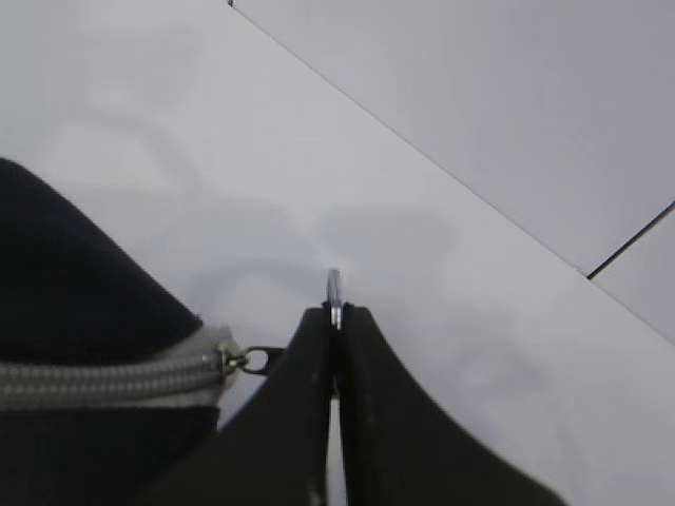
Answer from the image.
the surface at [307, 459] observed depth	6.5 centimeters.
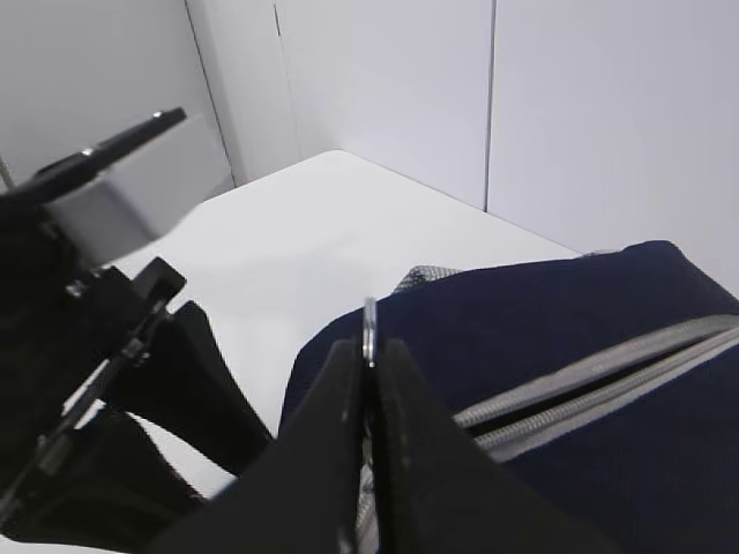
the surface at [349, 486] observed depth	6.9 centimeters.
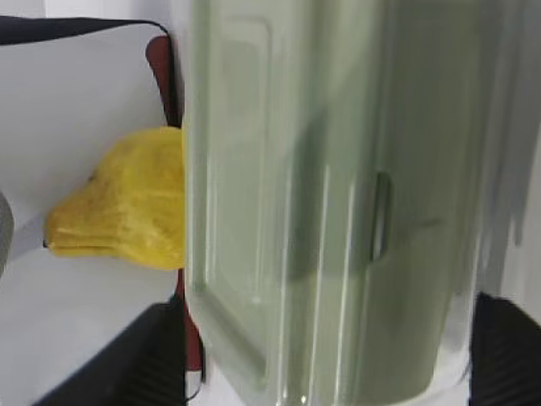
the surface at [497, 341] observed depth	10.0 centimeters.
